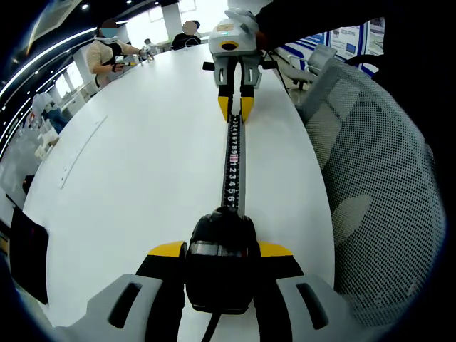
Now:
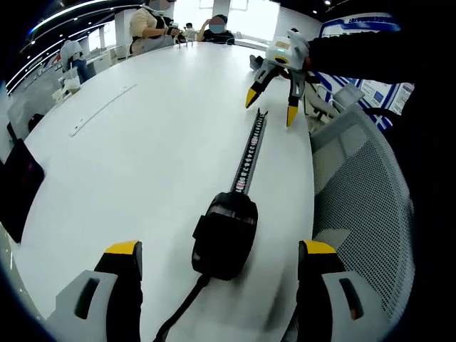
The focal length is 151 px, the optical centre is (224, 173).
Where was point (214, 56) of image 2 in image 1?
[178, 63]
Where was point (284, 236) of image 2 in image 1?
[300, 228]
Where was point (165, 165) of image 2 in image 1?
[151, 190]
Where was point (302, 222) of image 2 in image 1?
[316, 205]
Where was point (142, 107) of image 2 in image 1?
[117, 136]
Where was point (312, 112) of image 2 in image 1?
[292, 85]
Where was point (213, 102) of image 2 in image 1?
[185, 107]
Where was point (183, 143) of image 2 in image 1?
[163, 160]
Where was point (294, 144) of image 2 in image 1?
[282, 121]
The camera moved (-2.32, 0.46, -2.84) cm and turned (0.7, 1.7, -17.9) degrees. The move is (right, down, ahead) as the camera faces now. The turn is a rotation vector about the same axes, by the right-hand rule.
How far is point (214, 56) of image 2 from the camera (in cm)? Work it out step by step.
Same point in image 1: (178, 63)
Lens distortion: too large to triangulate
Estimated depth ≈ 73.1 cm
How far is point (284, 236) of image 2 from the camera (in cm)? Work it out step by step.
Same point in image 1: (300, 228)
Lens distortion: too large to triangulate
Estimated depth ≈ 19.6 cm
